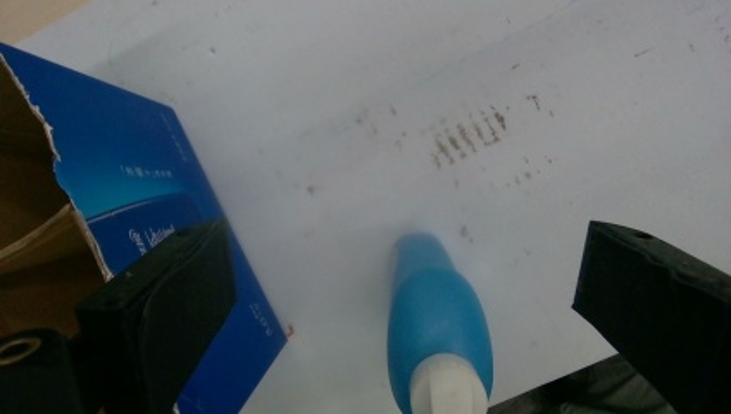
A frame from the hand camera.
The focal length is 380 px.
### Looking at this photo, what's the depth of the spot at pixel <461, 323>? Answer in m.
Its depth is about 0.175 m.

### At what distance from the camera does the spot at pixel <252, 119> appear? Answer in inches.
Close to 13.5 in.

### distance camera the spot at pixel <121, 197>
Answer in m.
Roughly 0.224 m.

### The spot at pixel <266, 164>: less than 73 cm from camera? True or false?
True.

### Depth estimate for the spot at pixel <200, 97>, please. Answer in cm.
Depth: 34.4 cm.

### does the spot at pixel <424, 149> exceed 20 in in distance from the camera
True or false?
False.

